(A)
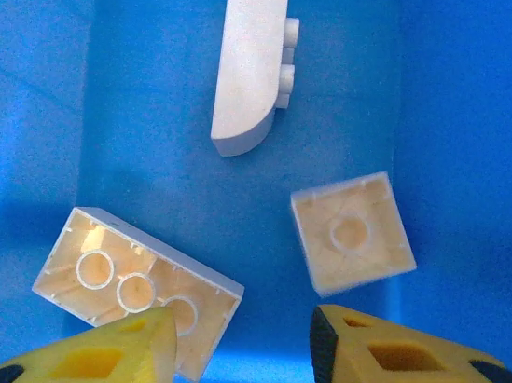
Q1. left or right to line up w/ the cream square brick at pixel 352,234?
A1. Right.

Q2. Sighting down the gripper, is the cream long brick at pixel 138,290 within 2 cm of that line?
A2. No.

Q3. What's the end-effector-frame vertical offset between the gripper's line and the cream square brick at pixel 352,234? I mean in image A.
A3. Up 0.7 cm.

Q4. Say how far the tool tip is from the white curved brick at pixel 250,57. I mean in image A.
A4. 8.0 cm.

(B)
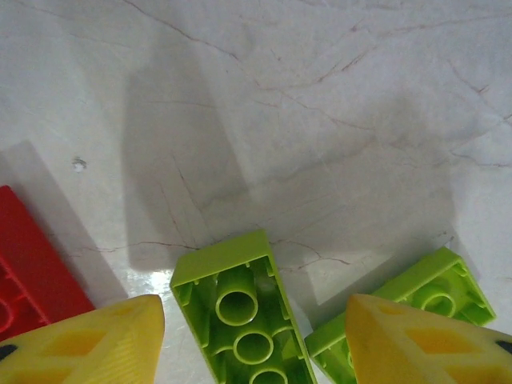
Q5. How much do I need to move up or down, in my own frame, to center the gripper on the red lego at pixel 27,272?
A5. Up 1.1 cm.

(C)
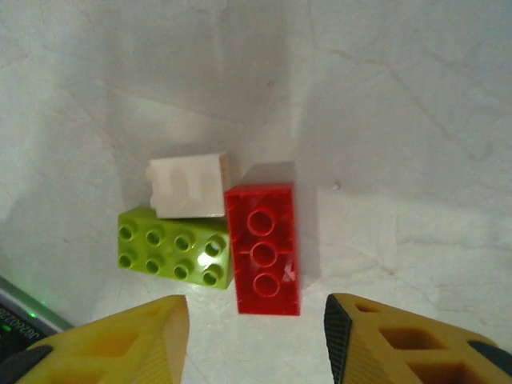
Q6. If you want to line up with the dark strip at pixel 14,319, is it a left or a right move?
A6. Left.

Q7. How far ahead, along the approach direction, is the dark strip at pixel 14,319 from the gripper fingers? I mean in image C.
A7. 8.8 cm.

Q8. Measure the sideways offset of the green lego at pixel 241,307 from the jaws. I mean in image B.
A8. Left 0.4 cm.

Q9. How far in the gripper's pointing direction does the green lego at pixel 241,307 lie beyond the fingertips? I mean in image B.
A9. 0.7 cm.

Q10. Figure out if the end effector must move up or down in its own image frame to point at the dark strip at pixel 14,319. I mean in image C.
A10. Down.

